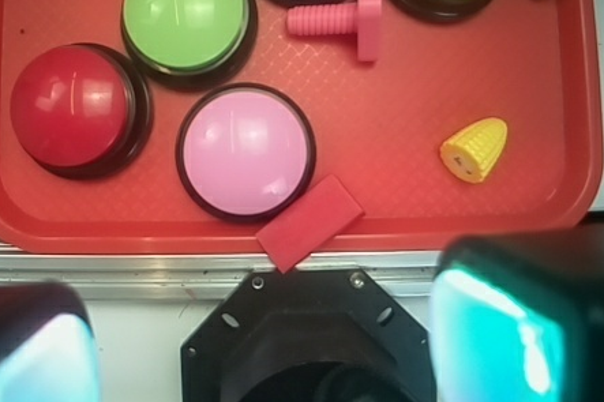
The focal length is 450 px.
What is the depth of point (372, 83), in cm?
29.5
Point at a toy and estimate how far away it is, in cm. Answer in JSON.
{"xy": [476, 151], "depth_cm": 26.6}
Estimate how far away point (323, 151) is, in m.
0.292
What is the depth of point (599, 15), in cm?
30.7
